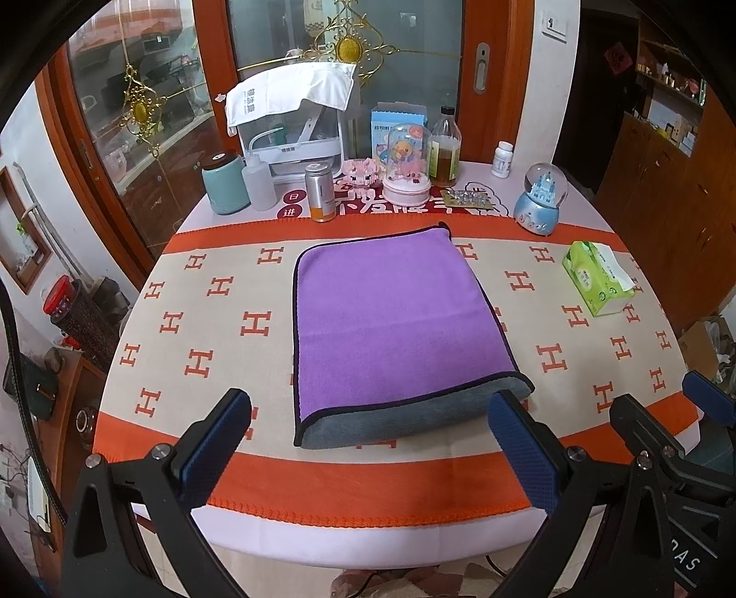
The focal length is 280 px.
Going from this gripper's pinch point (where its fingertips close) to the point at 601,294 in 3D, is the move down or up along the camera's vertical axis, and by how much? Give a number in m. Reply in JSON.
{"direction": "up", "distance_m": 0.065}

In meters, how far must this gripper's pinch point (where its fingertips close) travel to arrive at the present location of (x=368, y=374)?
0.224

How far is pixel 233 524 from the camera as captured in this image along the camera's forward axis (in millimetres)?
236

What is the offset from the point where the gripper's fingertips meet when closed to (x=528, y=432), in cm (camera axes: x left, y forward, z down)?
(-5.5, -5.2, 0.6)

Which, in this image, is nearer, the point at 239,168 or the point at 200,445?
the point at 200,445

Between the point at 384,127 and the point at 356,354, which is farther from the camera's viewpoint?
the point at 384,127

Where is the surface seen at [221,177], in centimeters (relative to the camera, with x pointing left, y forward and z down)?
(31.9, 51.4, -29.5)

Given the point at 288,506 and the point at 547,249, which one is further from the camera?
the point at 547,249

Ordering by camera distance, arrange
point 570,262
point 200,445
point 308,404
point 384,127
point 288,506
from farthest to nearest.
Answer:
point 384,127
point 570,262
point 308,404
point 288,506
point 200,445

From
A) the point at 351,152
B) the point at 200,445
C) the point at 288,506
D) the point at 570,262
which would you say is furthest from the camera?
the point at 351,152

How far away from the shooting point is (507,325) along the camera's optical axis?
0.389 metres

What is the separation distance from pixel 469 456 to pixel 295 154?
0.673 m

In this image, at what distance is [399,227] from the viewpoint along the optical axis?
52.7cm

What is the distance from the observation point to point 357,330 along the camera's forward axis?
0.389 metres

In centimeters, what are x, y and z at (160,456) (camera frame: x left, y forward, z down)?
(6.2, 6.0, 4.4)

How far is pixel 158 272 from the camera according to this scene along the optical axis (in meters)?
0.491

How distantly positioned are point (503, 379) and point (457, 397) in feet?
0.218

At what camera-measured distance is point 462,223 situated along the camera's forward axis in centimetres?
53.3

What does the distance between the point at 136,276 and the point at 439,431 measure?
1501mm

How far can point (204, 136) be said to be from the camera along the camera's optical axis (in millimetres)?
1339

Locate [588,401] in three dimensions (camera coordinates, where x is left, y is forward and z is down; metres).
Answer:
(-0.324, 0.305, 0.131)

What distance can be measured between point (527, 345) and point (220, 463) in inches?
16.03

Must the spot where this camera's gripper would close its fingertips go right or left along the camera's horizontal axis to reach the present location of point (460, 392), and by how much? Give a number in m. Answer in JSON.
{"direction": "right", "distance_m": 0.113}

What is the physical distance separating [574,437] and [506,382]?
0.139 metres

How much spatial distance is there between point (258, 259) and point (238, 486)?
382 mm

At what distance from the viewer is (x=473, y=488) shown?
0.262 metres

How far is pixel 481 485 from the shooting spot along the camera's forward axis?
263 millimetres
